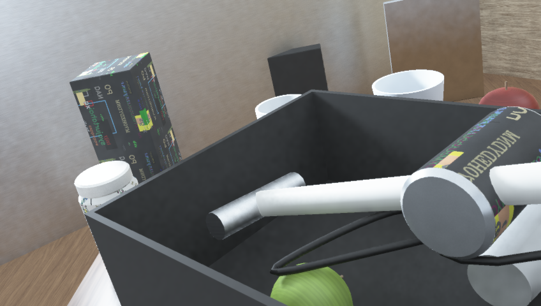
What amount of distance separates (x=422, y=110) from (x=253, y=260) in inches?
8.86

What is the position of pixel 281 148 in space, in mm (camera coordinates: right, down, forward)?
(13, -5, 604)

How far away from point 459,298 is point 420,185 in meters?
0.14

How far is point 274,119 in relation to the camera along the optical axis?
0.59m

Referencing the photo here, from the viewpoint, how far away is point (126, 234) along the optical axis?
408 millimetres

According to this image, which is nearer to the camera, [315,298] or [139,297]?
[315,298]

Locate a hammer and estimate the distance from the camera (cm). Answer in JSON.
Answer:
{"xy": [353, 197], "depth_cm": 41.6}

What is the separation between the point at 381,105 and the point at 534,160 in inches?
8.46

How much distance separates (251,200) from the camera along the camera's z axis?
1.661ft

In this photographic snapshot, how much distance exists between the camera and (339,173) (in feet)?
2.15

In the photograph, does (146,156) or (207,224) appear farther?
(146,156)

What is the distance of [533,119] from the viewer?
38.9 cm

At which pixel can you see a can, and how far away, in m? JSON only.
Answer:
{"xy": [464, 188], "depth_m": 0.326}

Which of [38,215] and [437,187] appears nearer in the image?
[437,187]

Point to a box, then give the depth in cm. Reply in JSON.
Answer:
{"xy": [127, 115], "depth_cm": 58.7}

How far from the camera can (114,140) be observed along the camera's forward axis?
1.970ft

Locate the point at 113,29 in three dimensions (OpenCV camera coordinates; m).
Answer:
(-0.774, -0.610, 2.666)

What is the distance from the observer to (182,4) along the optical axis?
111.39 inches

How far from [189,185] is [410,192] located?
23.8cm

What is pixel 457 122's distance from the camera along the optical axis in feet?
1.67
